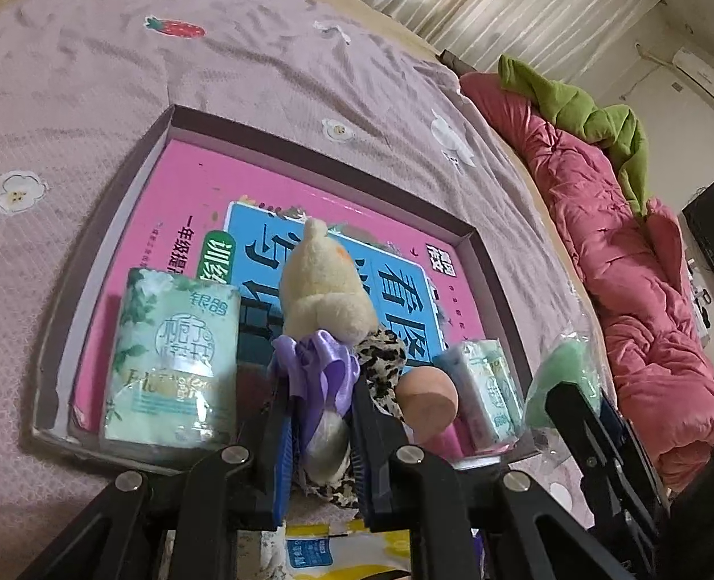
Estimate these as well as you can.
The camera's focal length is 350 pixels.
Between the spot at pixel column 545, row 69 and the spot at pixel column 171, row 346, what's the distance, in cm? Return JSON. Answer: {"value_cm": 336.4}
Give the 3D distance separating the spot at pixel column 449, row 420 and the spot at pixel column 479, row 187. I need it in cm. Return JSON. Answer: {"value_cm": 40.1}
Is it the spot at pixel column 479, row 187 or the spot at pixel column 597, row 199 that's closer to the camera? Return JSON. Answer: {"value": "spot at pixel column 479, row 187"}
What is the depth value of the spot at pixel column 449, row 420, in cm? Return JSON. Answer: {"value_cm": 17.1}
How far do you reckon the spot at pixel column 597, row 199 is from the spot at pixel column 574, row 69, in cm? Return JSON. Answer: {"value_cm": 258.8}
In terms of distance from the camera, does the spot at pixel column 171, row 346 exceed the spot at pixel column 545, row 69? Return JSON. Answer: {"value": false}
